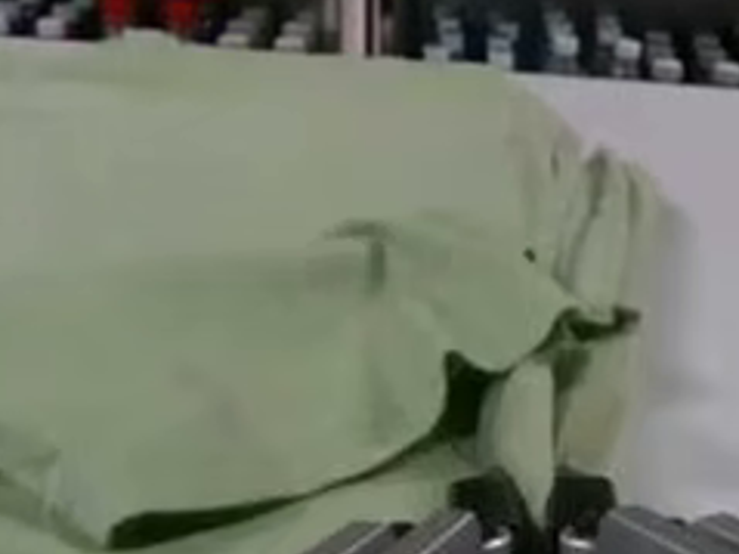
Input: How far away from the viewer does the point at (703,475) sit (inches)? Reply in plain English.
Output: The depth of the point at (703,475) is 9.5 in.
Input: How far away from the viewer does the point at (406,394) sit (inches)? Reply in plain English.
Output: The depth of the point at (406,394) is 10.8 in.
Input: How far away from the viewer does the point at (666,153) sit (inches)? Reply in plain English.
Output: The depth of the point at (666,153) is 16.7 in.
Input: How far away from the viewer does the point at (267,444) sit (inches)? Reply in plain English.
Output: The depth of the point at (267,444) is 10.5 in.
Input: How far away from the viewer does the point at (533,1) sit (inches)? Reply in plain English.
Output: The depth of the point at (533,1) is 59.1 in.
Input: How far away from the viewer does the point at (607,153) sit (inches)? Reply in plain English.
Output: The depth of the point at (607,153) is 15.2 in.
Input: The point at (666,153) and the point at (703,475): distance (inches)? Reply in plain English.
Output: The distance of the point at (666,153) from the point at (703,475) is about 8.4 in.
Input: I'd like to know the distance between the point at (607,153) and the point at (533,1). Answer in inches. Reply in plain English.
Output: The distance of the point at (607,153) from the point at (533,1) is about 46.5 in.
